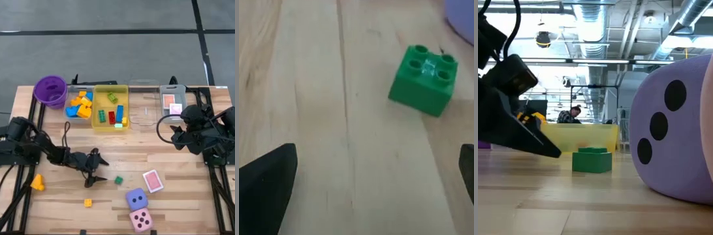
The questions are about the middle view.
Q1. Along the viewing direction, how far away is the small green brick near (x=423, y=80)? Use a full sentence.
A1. In camera coordinates, the small green brick near (x=423, y=80) has a depth of 143 mm.

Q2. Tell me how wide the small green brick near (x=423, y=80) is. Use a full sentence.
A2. The width of the small green brick near (x=423, y=80) is 32 mm.

